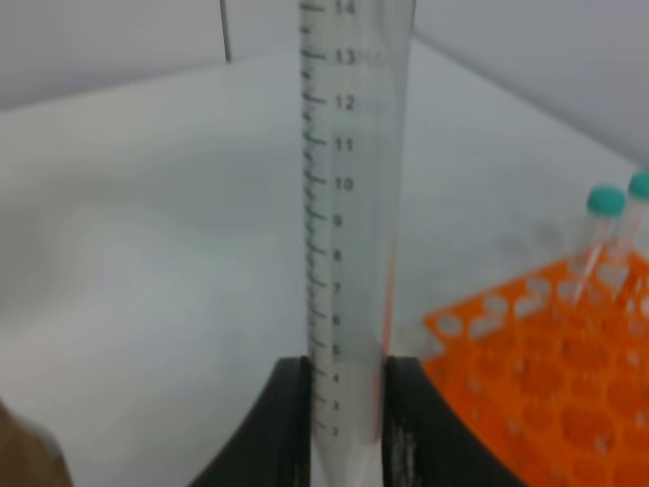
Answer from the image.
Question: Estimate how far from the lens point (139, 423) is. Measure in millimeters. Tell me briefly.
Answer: It's 376 millimetres away.

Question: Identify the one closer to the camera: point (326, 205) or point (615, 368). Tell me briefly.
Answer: I'd say point (326, 205).

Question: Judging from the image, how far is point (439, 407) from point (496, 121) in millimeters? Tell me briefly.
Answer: It's about 638 millimetres.

